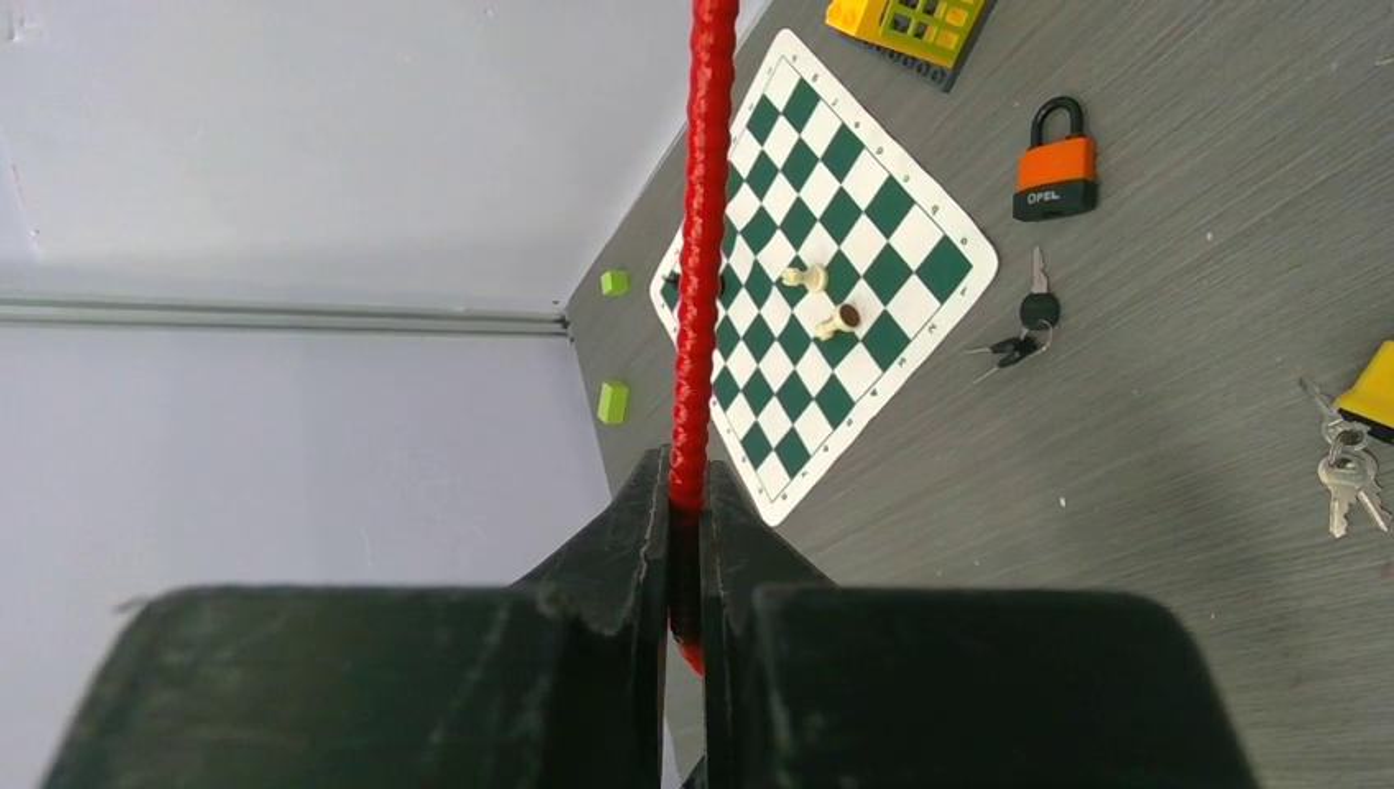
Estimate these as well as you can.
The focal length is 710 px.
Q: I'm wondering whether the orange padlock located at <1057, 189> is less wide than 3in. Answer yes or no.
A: Yes
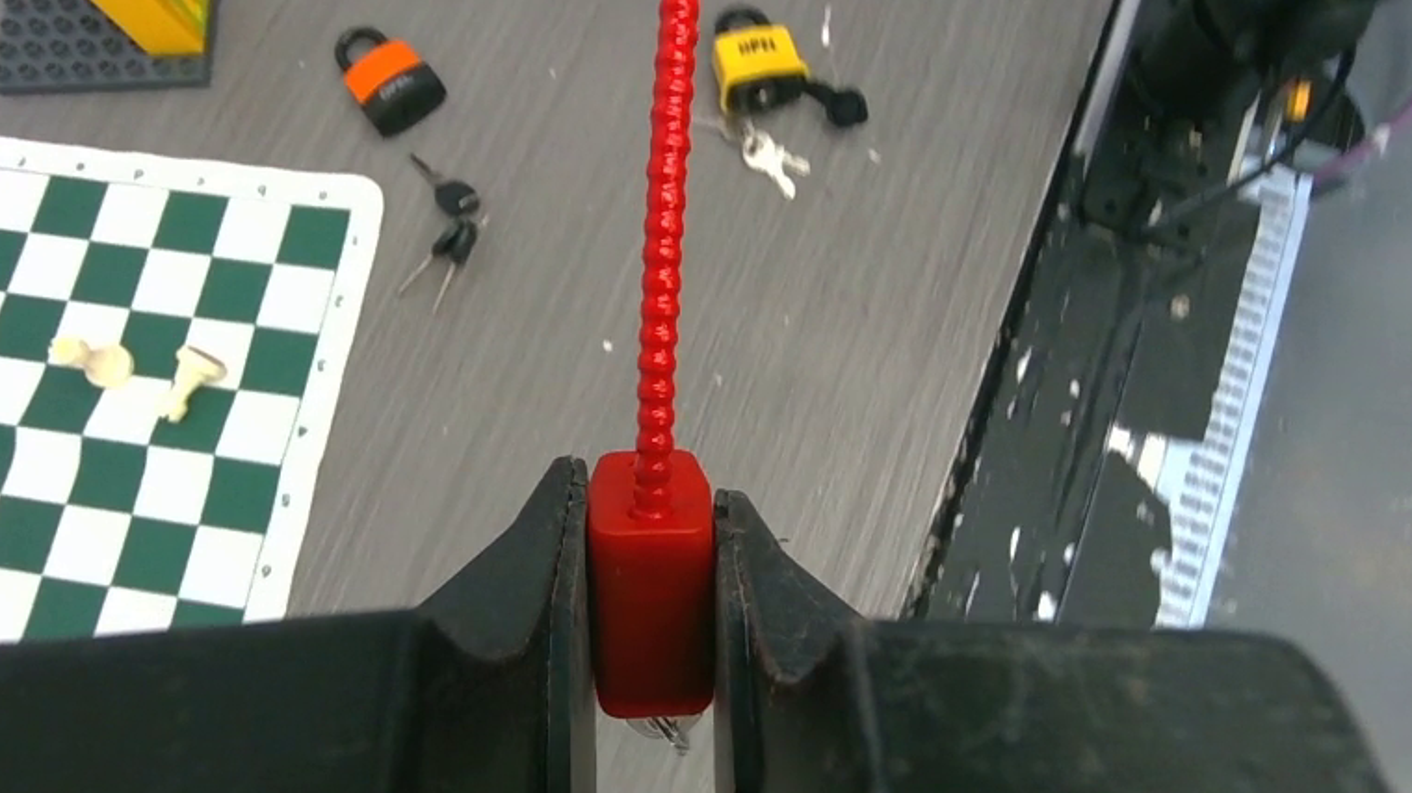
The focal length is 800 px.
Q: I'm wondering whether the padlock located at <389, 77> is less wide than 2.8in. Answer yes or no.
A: Yes
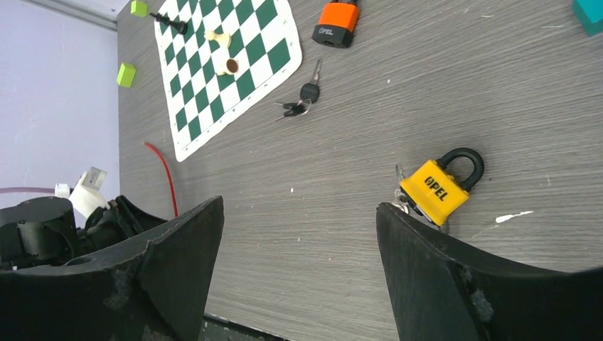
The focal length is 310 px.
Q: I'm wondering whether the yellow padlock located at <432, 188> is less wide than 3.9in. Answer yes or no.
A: Yes
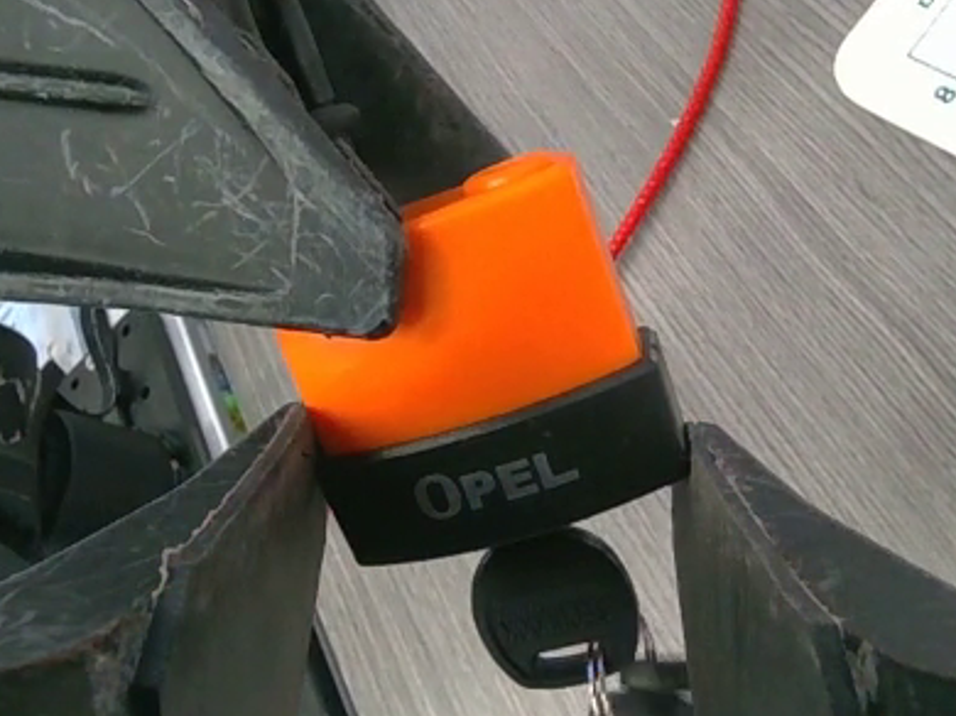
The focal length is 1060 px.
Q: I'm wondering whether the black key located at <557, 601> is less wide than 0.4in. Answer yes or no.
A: No
